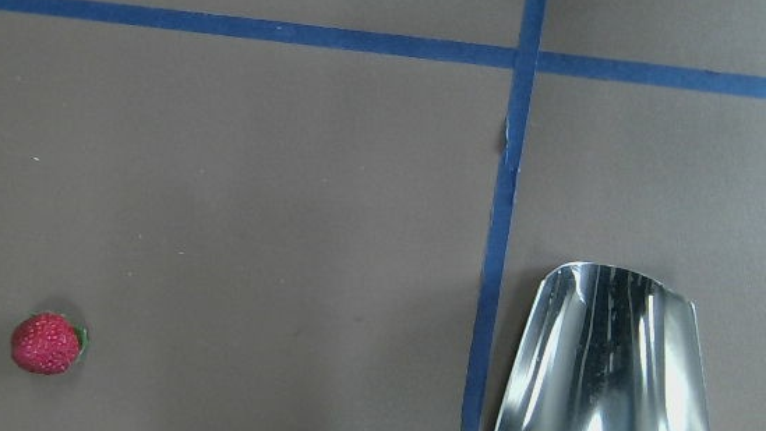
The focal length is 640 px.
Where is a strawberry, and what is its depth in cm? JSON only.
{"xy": [48, 345], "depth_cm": 31.6}
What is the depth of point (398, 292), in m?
0.325
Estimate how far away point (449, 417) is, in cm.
32.5
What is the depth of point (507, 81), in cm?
31.7
